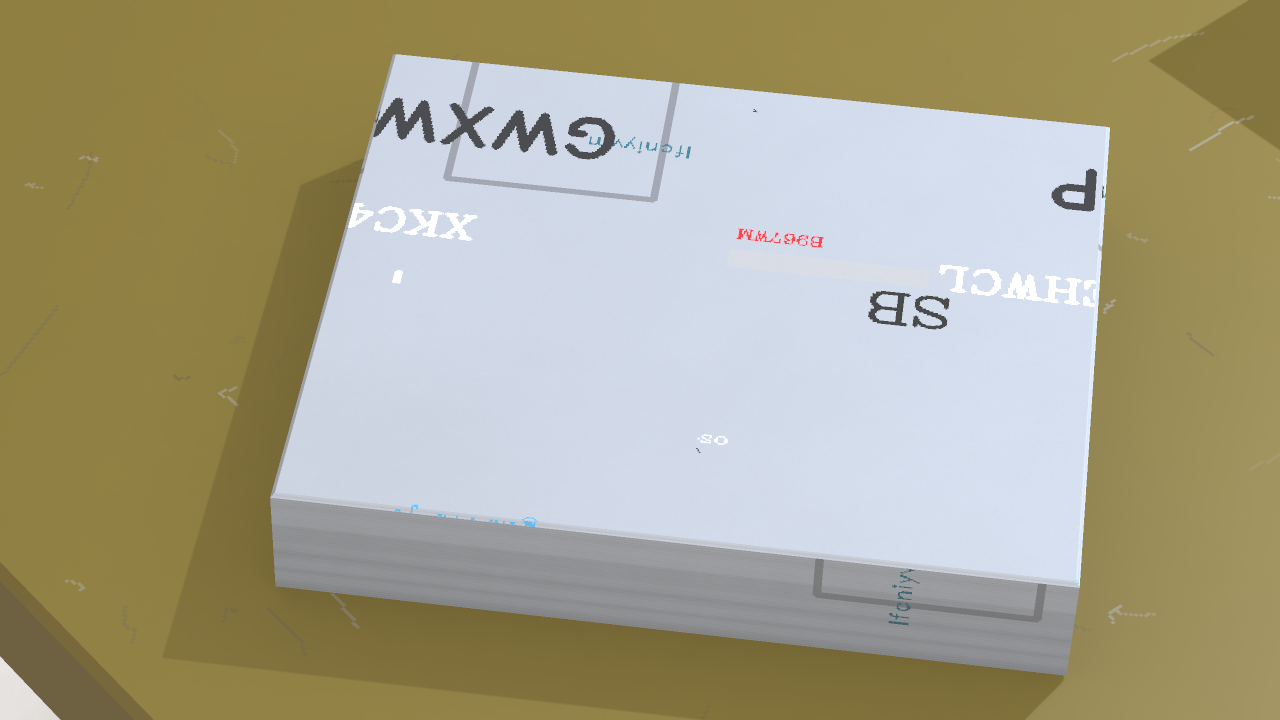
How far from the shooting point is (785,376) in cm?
77.2

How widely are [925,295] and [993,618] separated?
0.079 meters

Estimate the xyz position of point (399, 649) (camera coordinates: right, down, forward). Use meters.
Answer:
(-0.047, 0.056, 0.753)

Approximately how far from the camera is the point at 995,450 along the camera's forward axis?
0.759m

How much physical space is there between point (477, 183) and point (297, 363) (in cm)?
5.3

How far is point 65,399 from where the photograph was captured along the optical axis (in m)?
0.801

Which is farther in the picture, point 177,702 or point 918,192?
point 918,192

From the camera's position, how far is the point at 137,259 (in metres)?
0.832

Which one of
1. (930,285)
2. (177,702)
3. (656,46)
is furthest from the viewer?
(656,46)

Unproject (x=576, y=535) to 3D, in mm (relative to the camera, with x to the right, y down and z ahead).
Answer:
(-12, 34, 742)

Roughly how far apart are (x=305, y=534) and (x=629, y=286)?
0.289 feet

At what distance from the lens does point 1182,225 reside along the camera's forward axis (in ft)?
2.782

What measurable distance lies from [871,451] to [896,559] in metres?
0.029

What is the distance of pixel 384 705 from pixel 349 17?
209 millimetres

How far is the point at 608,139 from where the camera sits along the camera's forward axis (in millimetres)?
823

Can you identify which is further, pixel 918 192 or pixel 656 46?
pixel 656 46

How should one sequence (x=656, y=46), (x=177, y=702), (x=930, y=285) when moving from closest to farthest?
(x=177, y=702) → (x=930, y=285) → (x=656, y=46)

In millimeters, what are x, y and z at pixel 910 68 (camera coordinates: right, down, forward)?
(62, -66, 884)

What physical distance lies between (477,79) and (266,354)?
0.077 m

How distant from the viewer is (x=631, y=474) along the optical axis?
75.2cm

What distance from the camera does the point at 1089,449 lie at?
79.7cm

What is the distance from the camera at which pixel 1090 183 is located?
817 mm

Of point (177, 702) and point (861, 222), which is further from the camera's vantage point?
point (861, 222)
